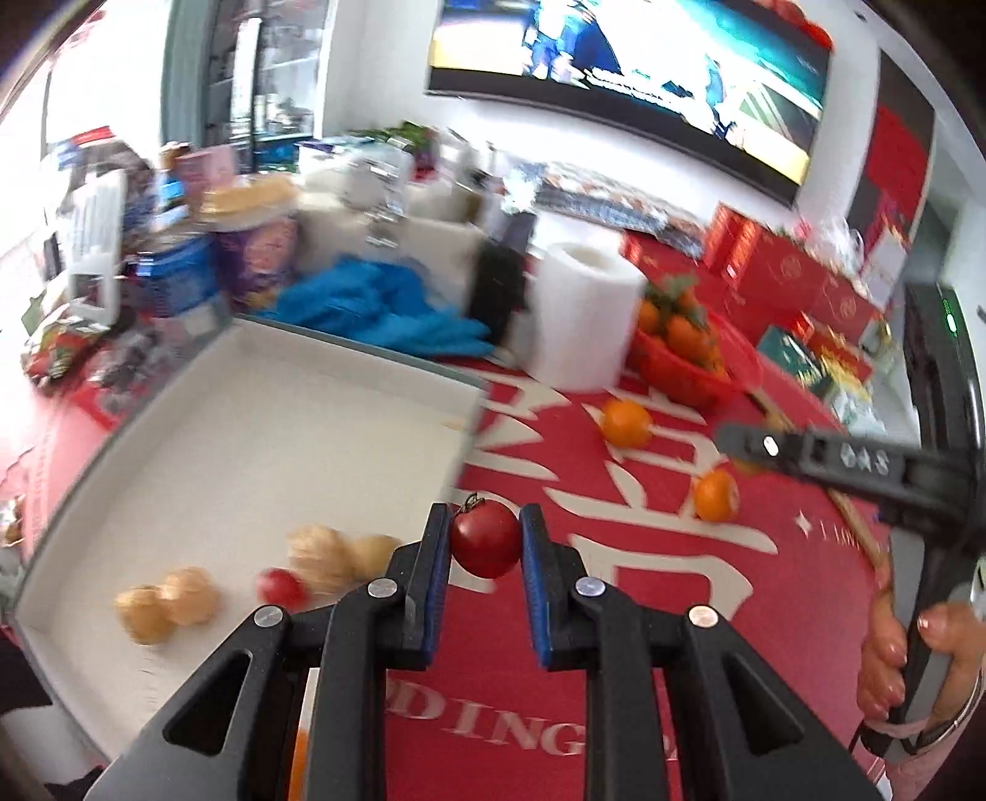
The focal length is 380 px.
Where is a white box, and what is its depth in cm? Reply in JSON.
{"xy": [259, 431], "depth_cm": 21.4}
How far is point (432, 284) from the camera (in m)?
0.283
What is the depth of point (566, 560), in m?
0.090
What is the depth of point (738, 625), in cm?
16.8
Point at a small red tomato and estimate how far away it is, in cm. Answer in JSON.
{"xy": [484, 546], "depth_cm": 10.6}
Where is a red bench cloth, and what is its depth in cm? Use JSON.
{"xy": [702, 563], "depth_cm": 19.9}
